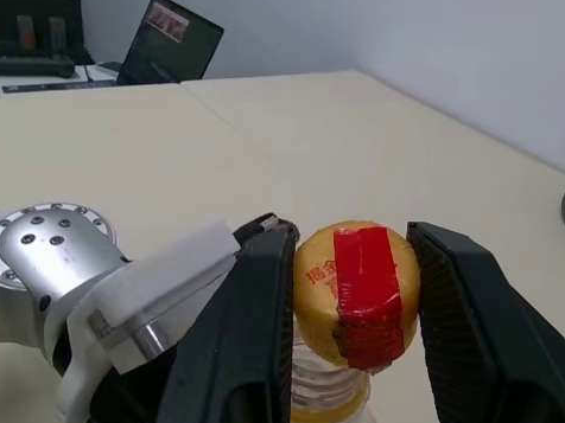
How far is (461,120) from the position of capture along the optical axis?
79.2 centimetres

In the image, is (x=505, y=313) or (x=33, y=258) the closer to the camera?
(x=505, y=313)

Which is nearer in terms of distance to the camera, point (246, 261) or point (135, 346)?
point (246, 261)

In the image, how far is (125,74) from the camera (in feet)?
3.590

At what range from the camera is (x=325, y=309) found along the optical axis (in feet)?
0.268

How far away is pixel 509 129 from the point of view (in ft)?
2.366

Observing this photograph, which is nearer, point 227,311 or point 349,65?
point 227,311

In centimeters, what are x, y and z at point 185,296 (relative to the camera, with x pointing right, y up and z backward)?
(-2.9, -2.5, -14.1)

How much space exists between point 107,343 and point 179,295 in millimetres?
30

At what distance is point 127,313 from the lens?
13.3 centimetres

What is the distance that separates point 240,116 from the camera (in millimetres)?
669

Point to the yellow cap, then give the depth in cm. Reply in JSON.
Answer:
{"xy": [354, 287], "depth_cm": 8.3}

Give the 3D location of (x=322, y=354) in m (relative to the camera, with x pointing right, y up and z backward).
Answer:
(0.007, -0.026, -0.087)

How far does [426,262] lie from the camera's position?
0.085 m

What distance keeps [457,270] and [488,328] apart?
0.46 inches

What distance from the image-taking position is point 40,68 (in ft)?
3.484

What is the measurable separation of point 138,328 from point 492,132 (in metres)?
0.741

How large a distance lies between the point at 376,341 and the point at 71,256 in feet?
0.541
